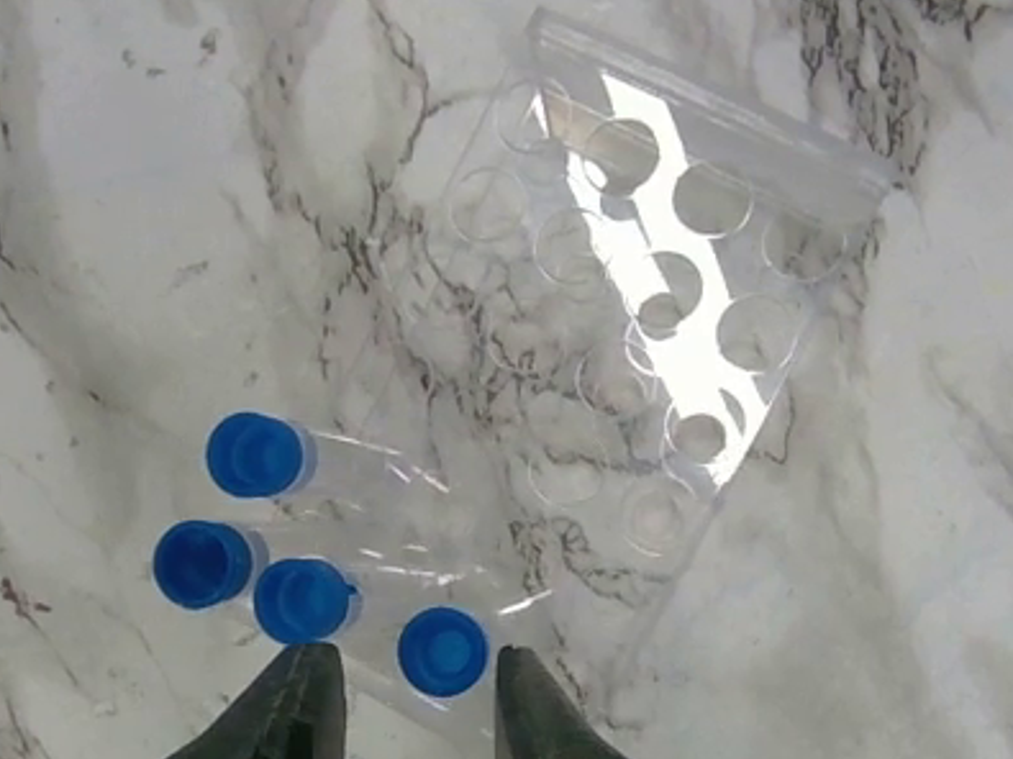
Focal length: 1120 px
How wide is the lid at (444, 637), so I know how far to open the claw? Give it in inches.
0.5 in
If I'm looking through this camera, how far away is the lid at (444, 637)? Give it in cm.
15.9 cm
